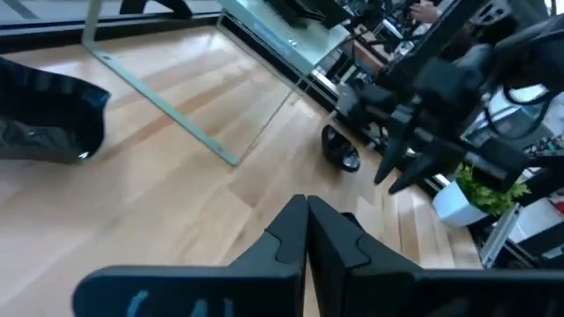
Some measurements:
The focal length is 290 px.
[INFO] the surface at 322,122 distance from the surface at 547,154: 0.439 m.
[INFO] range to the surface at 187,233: 0.252 m.
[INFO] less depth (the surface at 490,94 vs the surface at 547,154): The surface at 490,94.
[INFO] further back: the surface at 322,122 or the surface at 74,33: The surface at 322,122.
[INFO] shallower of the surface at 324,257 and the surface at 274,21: The surface at 324,257.
